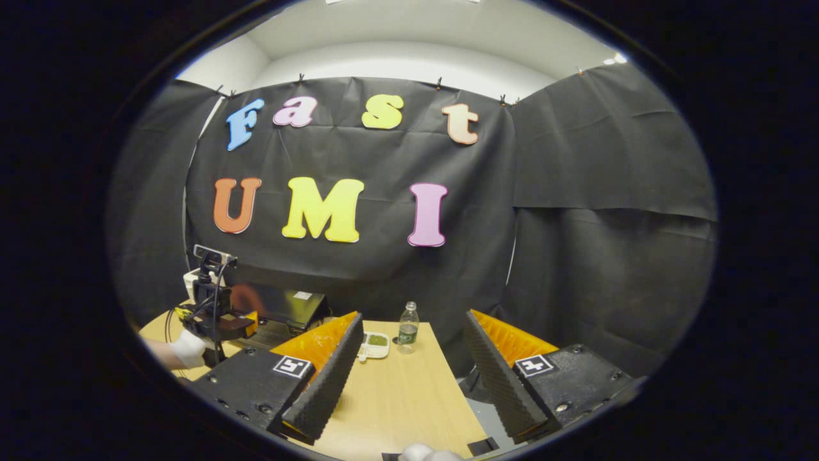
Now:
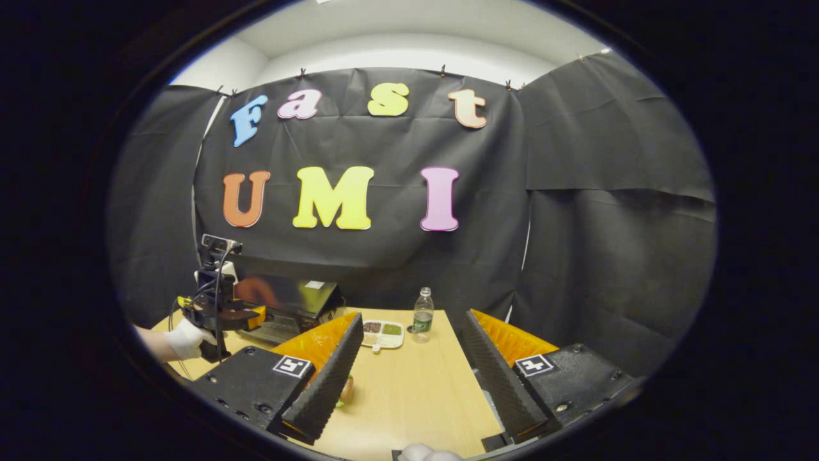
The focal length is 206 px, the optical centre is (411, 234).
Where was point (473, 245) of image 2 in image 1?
[459, 260]
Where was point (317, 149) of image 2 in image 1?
[309, 159]
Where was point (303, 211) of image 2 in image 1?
[293, 221]
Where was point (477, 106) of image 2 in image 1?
[470, 122]
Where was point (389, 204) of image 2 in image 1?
[378, 218]
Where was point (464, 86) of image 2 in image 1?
[459, 100]
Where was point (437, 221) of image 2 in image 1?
[424, 237]
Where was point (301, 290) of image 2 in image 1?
[289, 300]
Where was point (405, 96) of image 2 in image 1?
[400, 109]
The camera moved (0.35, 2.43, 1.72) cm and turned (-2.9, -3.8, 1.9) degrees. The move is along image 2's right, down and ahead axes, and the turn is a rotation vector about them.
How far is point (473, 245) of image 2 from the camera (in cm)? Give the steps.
Match in image 1: (459, 260)
Lens distortion: small
Corrected for the turn = (459, 260) rotated by (2.9, 3.8, -1.9) degrees = (474, 248)
Shift in y = 248 - 245 = 3 px, too small to triangulate
Depth by eye ≈ 89.1 cm
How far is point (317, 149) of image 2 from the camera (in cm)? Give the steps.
Match in image 1: (309, 159)
Lens distortion: too large to triangulate
Depth by eye ≈ 79.0 cm
